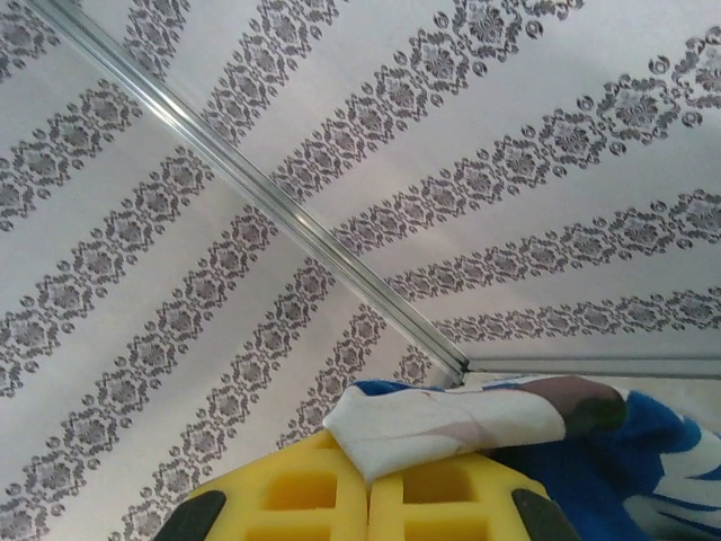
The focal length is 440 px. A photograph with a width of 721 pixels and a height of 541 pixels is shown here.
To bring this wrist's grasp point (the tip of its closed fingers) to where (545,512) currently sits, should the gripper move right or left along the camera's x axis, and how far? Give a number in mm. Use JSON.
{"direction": "right", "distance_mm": 24}

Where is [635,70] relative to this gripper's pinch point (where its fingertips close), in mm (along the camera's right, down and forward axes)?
(218, -198, 255)

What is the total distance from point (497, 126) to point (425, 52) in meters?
0.103

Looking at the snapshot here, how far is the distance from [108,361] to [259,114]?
0.392m

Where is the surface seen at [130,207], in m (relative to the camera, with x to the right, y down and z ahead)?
(-0.332, -0.097, 0.633)

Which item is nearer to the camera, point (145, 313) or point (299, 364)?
point (145, 313)

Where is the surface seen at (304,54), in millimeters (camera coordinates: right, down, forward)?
(-63, -248, 495)

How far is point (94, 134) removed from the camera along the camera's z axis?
24.39 inches

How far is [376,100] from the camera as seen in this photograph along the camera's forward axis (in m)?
0.498

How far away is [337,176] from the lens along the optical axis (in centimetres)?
63.8

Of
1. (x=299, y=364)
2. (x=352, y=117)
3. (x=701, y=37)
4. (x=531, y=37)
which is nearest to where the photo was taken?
(x=701, y=37)

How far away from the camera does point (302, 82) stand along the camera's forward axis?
0.529m

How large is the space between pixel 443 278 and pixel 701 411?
36.6 cm

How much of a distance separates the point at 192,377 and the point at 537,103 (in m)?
0.566

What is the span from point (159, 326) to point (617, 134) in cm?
60.5

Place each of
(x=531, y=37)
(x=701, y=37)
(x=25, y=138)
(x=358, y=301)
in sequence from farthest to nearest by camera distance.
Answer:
(x=358, y=301) > (x=25, y=138) > (x=531, y=37) > (x=701, y=37)

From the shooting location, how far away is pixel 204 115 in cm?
66.9

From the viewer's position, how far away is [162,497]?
1.979 ft

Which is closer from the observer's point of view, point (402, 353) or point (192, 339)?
point (192, 339)

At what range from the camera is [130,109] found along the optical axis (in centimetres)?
65.1

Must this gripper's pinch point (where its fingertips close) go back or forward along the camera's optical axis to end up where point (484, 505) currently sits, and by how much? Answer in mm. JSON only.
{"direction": "back", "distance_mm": 34}

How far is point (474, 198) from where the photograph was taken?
545mm

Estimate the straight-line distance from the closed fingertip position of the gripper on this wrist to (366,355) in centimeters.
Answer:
72.7

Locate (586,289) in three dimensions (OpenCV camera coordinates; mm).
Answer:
(292, 18, 571)

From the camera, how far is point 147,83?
65.0cm

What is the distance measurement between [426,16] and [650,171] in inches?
9.88

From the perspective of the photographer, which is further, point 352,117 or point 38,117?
point 38,117
